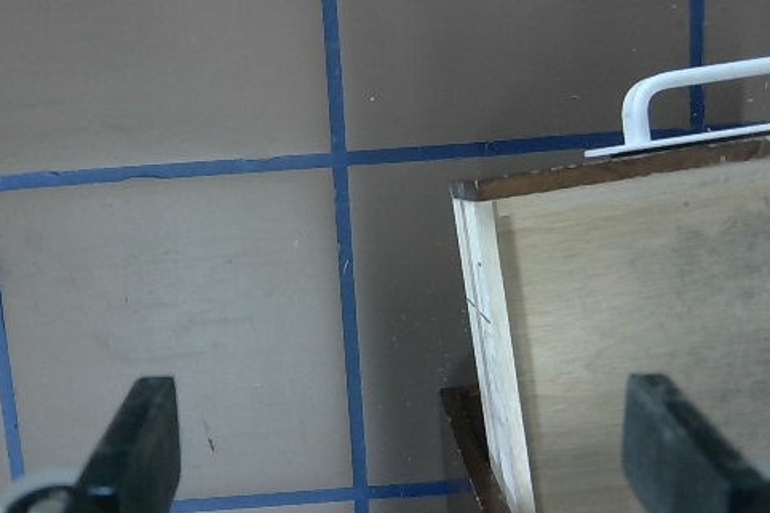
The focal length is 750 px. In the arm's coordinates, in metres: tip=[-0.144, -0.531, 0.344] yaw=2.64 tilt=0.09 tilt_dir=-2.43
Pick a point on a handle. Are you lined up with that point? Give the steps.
Handle: pixel (641, 93)
Where the gripper would land: (358, 200)
Error right in the image: about 0.131 m
Error up in the image: about 0.065 m
Image right, in the arm's axes = (cos(yaw), sin(yaw)) = (cos(2.64), sin(2.64)) = (-0.877, 0.481)
Image up, in the arm's axes = (-sin(yaw), cos(yaw)) = (-0.481, -0.877)
Move = error right * image right + error up * image up = 0.131 * (-0.877, 0.481) + 0.065 * (-0.481, -0.877) = (-0.146, 0.006) m
New position = tip + move = (-0.144, -0.531) + (-0.146, 0.006) = (-0.290, -0.525) m
Distance to move = sqrt((-0.146)^2 + 0.006^2) = 0.146 m
Lined up (within 0.02 m)? 0.146 >= 0.02, so no
